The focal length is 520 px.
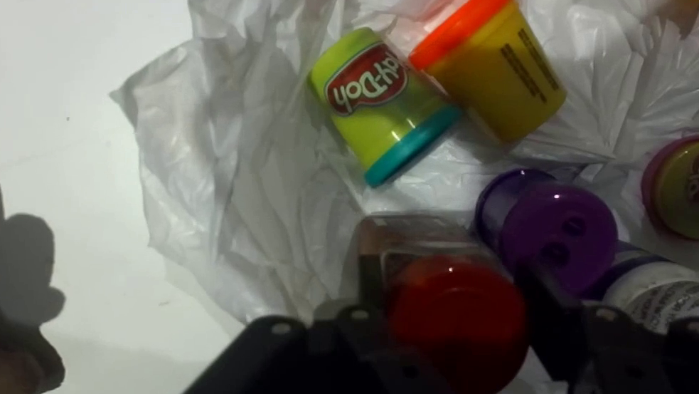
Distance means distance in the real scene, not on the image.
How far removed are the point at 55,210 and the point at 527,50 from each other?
0.23 meters

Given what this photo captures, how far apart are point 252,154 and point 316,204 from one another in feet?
0.27

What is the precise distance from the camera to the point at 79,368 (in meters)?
0.28

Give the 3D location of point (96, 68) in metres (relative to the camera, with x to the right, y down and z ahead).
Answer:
(-0.122, -0.062, 0.256)

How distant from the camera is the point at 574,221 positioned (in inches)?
7.86

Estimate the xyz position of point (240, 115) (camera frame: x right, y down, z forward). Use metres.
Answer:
(-0.034, -0.025, 0.163)

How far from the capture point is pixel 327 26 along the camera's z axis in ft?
0.73

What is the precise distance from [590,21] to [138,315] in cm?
26.4

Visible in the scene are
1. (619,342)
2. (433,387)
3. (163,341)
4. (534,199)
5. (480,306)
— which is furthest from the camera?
(163,341)

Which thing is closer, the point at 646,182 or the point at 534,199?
the point at 534,199

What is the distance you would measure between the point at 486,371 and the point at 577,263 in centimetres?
7.7

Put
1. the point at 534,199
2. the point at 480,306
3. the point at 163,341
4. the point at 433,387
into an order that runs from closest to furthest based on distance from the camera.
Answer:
the point at 433,387, the point at 480,306, the point at 534,199, the point at 163,341

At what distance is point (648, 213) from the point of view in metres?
0.25

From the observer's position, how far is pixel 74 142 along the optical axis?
26.1 cm

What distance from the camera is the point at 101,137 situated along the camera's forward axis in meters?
0.26

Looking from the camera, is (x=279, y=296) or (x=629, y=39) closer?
(x=279, y=296)

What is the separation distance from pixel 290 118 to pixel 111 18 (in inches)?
4.20

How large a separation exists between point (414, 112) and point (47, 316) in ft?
0.71

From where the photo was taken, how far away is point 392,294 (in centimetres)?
14.8

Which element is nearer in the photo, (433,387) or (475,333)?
(433,387)

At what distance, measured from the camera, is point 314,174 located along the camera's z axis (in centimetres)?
24.2

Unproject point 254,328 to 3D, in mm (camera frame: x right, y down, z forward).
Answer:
(-21, 30, 117)

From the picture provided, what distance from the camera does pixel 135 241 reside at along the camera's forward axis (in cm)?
26.6
